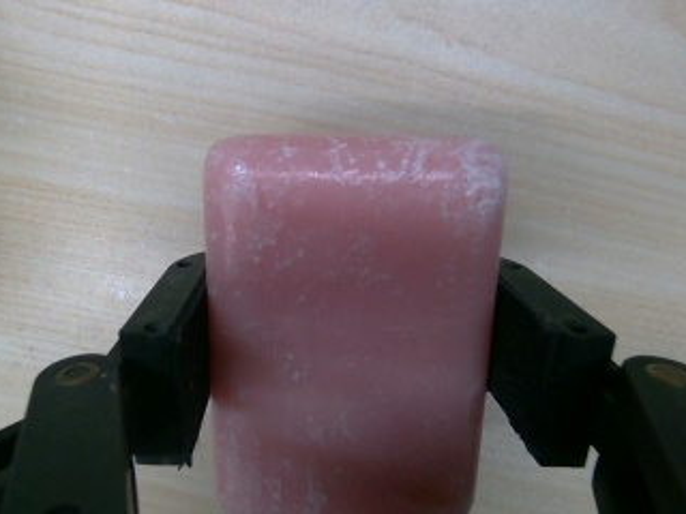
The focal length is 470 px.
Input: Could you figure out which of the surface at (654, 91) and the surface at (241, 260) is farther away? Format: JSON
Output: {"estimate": "surface at (654, 91)"}
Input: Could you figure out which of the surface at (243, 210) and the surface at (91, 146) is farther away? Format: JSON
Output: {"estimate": "surface at (91, 146)"}
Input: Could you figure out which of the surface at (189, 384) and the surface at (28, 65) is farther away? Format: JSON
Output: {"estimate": "surface at (28, 65)"}
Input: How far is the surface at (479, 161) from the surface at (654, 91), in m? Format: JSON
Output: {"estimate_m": 0.067}
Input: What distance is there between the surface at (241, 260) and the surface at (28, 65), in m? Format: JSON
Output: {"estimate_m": 0.088}
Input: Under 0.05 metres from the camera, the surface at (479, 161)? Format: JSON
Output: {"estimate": false}
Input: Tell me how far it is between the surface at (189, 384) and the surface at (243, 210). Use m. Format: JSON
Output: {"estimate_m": 0.029}
